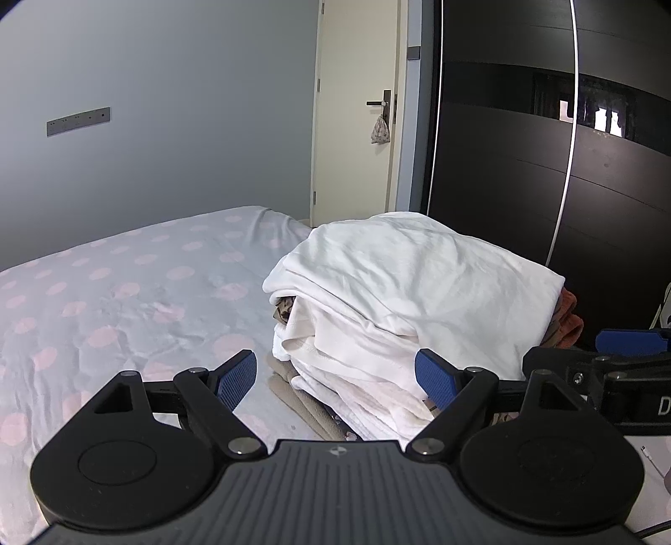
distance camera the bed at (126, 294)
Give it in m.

around 0.6 meters

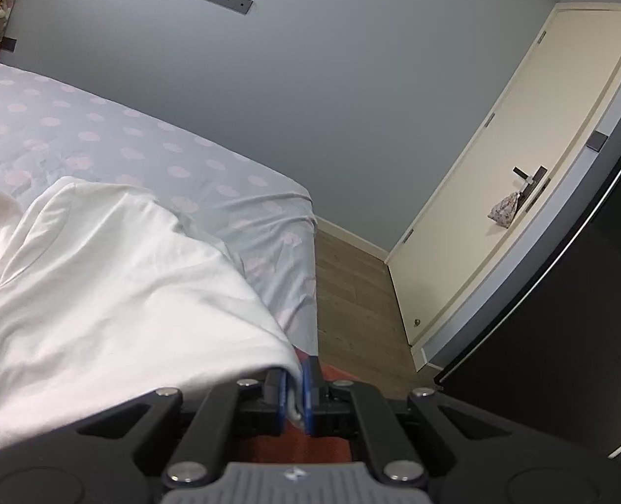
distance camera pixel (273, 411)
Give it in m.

around 0.1 meters

